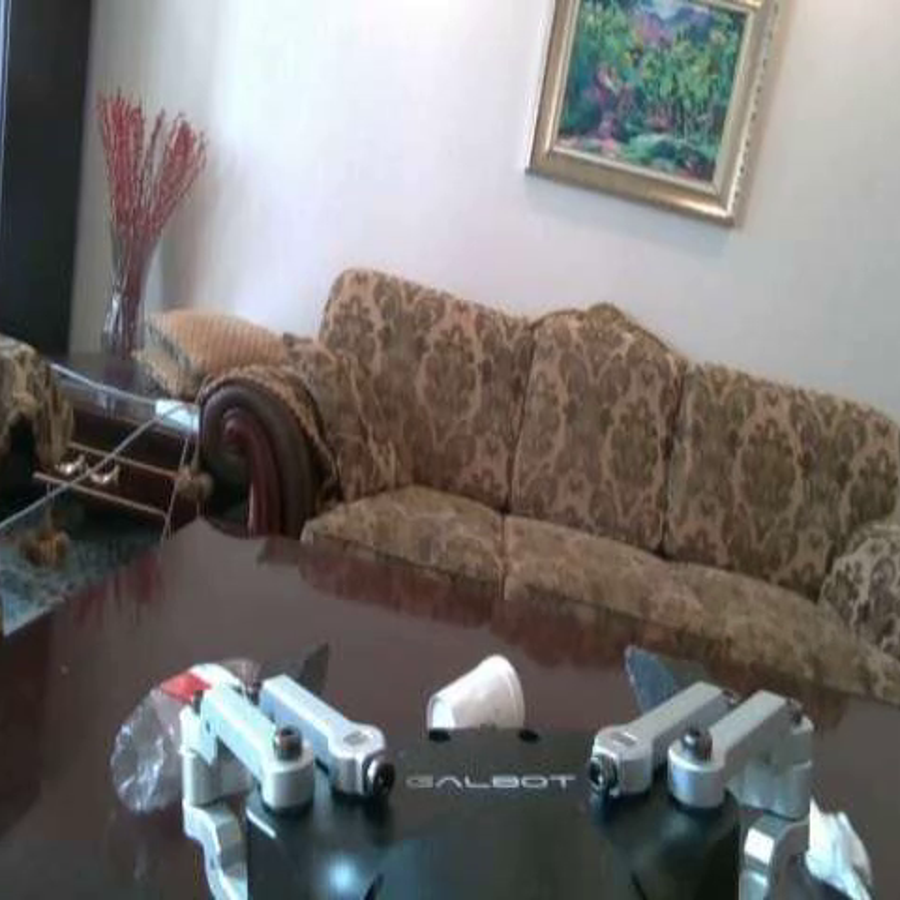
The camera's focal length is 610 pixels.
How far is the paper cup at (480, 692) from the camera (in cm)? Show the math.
True size ~ 9.9 cm
Opposite edges: (437, 692), (522, 692)
Size in pixels = 522 - 437 = 85 px
Depth = focal length * true size / size in pixels = 610 * 9.9 / 85 = 71.0 cm
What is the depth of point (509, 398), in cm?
214.1
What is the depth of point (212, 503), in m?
1.68
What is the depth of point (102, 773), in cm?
55.4
